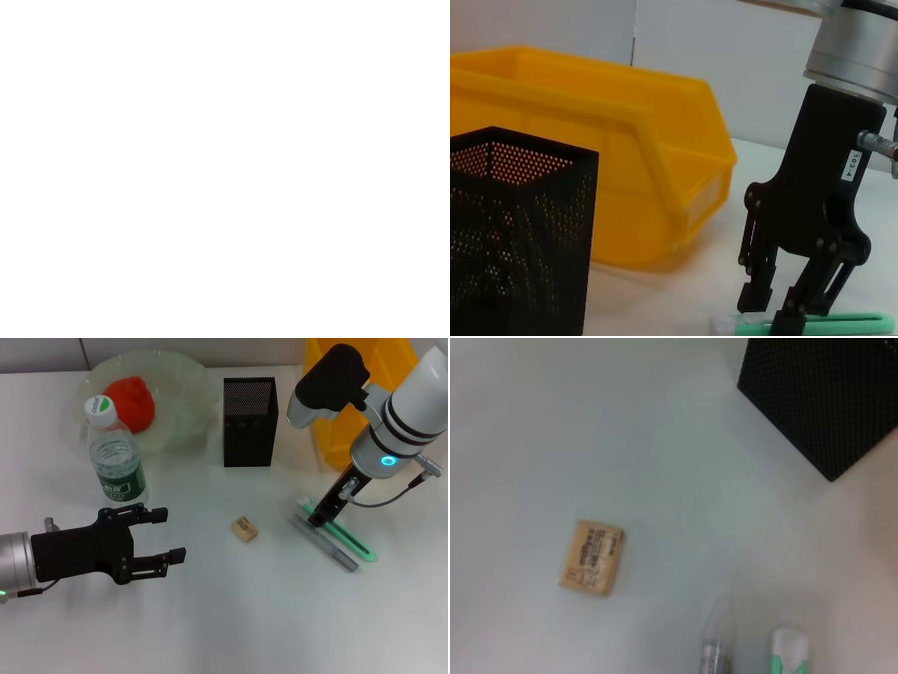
The knife seen at (838, 320) is farther from the camera than the surface at (824, 225) by 75 millimetres.
The camera's distance to the surface at (577, 9) comes out to 744 millimetres.
The depth of the surface at (720, 162) is 540 millimetres.
Out of the surface at (487, 279) and the surface at (629, 238), closest to the camera is the surface at (487, 279).
The distance from the camera to the surface at (476, 251) is 311 millimetres.
The estimated depth of the surface at (587, 176) from the camera is 347 millimetres.
The knife seen at (838, 320) and the surface at (629, 238) are 148 millimetres apart.
